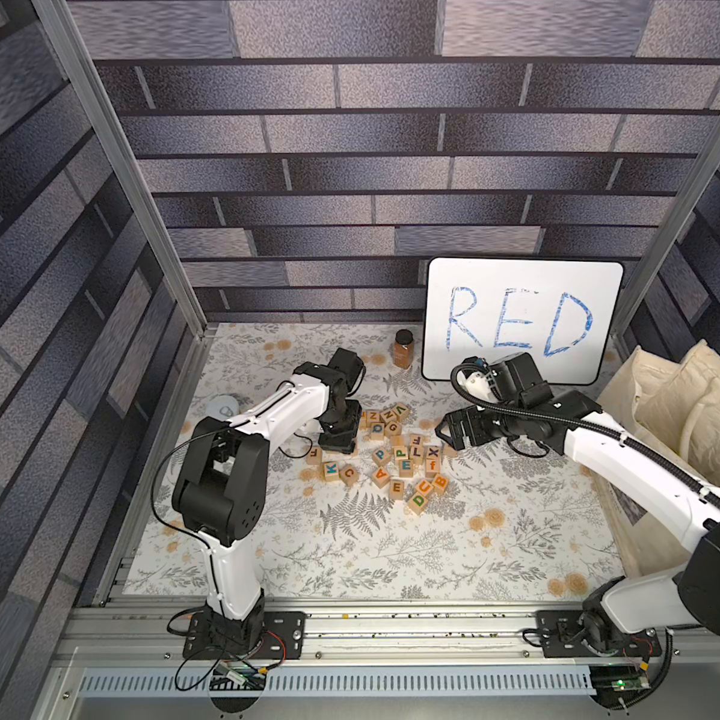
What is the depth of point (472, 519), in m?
0.888
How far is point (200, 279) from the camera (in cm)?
115.3
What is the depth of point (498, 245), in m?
1.094
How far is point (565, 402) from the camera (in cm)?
59.7
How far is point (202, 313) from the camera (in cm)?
125.1
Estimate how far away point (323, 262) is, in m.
1.122
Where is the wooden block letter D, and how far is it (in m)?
(417, 503), 0.882 m
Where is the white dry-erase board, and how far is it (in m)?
(563, 312), 0.966 m
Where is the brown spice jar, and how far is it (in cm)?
(404, 347), 107.9 cm
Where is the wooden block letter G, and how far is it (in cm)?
(349, 474), 92.1 cm
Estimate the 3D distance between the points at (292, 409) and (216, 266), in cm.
67.7
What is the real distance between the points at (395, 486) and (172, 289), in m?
0.767
